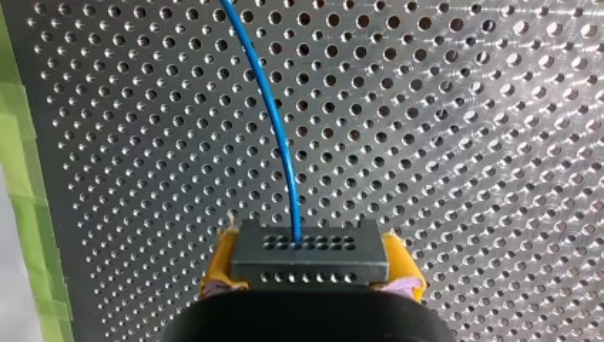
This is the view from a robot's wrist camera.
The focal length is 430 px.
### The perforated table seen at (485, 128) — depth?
The depth is 30.8 cm.

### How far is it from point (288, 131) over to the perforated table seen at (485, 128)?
I get 14.3 cm.

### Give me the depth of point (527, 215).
Looks like 32.9 cm.

